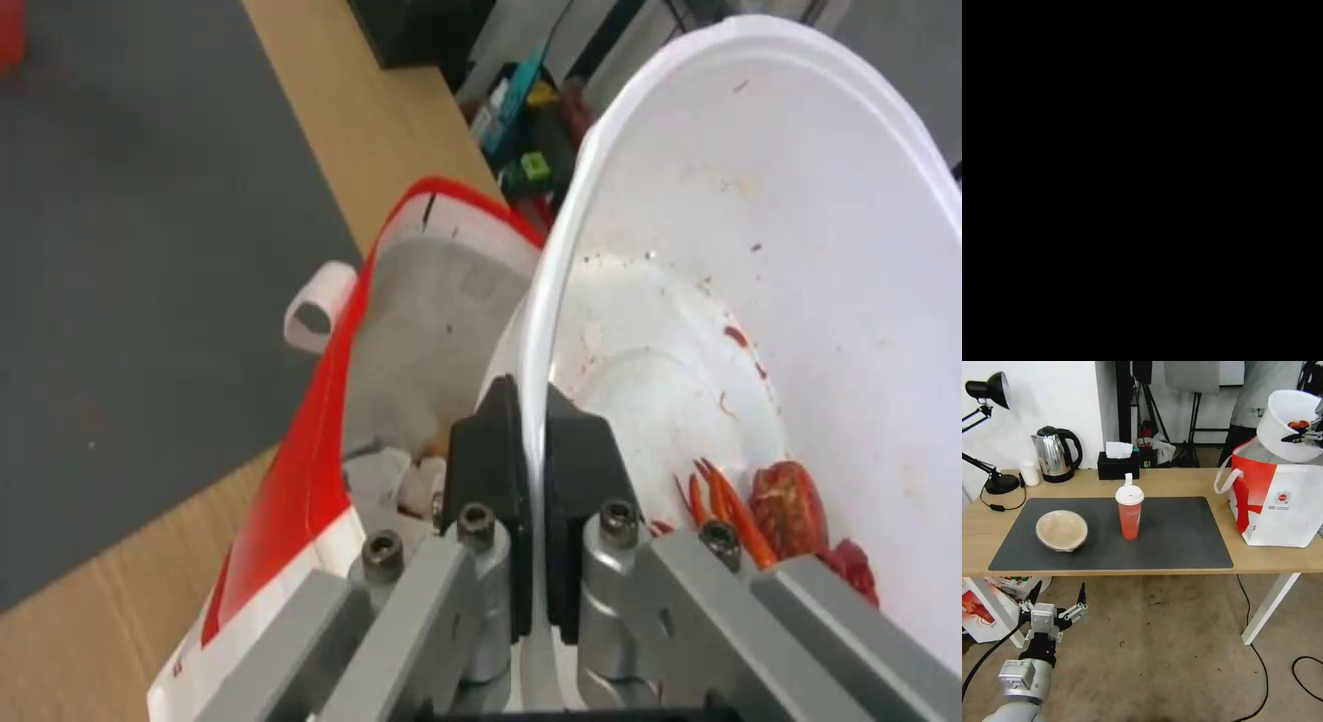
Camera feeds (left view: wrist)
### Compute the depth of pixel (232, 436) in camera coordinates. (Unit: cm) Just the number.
41.5

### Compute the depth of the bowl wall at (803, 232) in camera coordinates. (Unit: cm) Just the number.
20.2

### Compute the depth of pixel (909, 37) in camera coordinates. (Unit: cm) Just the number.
116.4

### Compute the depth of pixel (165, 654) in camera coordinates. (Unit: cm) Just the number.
34.2

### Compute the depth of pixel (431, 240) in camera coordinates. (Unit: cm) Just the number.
27.4

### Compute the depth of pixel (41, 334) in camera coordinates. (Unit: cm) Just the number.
36.1

